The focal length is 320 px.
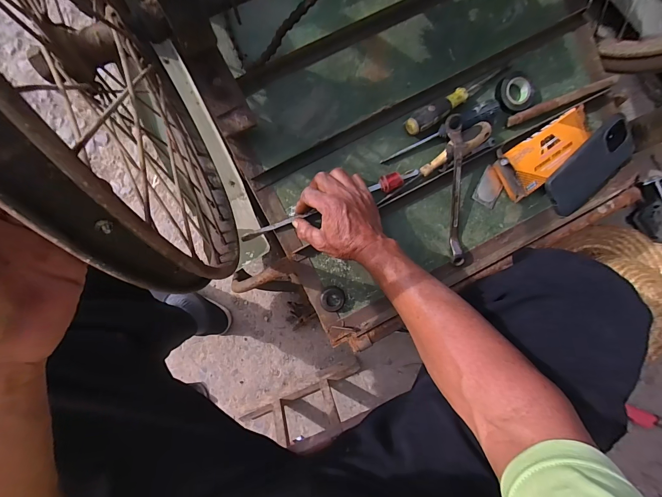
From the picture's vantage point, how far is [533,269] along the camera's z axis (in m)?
0.37

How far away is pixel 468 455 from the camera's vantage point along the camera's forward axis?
0.32 metres

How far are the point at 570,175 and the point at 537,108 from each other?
0.12m

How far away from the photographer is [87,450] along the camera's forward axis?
11.65 inches

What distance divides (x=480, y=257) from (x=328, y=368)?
438 millimetres

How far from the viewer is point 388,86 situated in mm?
474

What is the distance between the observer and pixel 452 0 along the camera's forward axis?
47.9 centimetres

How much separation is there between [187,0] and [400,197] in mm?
347

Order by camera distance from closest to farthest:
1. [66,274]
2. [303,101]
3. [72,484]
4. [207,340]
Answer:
[66,274] < [72,484] < [303,101] < [207,340]

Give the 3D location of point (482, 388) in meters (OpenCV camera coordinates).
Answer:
(0.134, 0.123, 0.279)

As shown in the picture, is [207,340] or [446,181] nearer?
[446,181]

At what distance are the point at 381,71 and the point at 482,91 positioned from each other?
168mm

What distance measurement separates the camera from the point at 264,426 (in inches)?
29.43

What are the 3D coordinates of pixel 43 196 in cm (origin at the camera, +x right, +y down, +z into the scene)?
(-14.7, -2.7, 16.1)

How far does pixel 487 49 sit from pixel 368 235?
13.77 inches

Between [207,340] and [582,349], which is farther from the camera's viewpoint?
[207,340]

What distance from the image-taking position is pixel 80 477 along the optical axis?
28.8 cm

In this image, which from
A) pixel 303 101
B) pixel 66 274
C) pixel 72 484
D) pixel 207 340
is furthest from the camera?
pixel 207 340

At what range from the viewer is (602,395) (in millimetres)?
286

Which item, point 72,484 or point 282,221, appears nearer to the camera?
point 72,484

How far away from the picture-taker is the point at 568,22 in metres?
0.50

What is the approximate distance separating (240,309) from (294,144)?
45.6 cm

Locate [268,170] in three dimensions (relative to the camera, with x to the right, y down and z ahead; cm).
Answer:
(-9.1, -11.4, 46.1)
